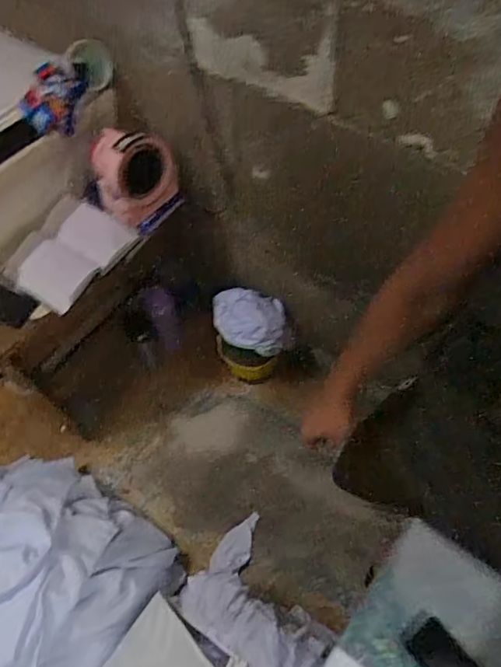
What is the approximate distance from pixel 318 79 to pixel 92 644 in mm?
1197

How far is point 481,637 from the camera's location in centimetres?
53.4

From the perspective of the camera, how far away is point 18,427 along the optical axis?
1.50m

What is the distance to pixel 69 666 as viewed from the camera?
1.02m

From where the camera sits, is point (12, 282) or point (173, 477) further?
point (173, 477)

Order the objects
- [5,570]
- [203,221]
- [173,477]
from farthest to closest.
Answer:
[173,477] > [203,221] > [5,570]

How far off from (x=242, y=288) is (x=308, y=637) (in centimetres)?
84.7

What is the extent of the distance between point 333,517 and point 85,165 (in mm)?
1085

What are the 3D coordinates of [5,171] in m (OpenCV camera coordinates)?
(-0.518, -0.343, 1.044)

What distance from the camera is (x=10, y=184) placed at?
1050mm

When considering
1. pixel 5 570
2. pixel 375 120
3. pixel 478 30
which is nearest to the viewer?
pixel 478 30

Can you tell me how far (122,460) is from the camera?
4.651 ft

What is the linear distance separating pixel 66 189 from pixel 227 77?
47.3 cm

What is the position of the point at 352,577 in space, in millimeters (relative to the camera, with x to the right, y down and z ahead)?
(254, 611, 1235)

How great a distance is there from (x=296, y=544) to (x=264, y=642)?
337 mm

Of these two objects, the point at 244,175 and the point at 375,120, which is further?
the point at 244,175

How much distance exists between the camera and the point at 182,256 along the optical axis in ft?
4.44

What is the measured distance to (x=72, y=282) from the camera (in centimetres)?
121.5

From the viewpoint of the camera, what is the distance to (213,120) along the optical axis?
101.1 cm

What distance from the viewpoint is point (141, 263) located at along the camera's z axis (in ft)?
4.38

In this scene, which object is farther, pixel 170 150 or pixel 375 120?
pixel 170 150

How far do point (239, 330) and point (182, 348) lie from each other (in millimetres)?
236

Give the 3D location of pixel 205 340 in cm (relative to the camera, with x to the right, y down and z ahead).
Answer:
(-13.6, 2.2, 149.9)
